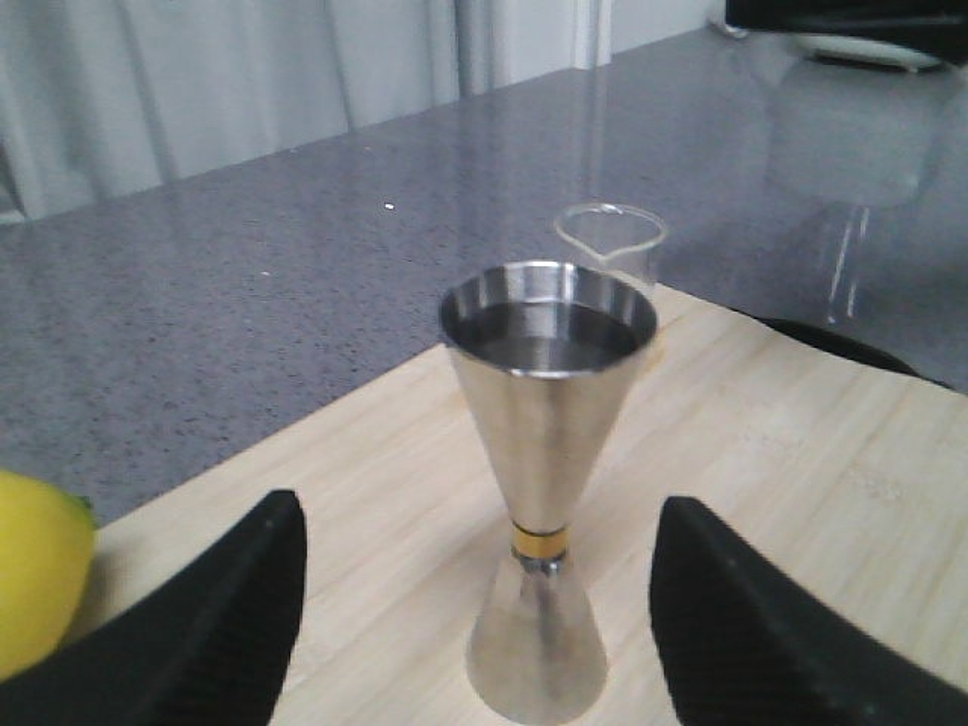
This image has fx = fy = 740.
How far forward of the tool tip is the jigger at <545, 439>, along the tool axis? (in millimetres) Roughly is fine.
around 39 millimetres
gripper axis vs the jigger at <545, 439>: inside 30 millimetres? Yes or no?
yes
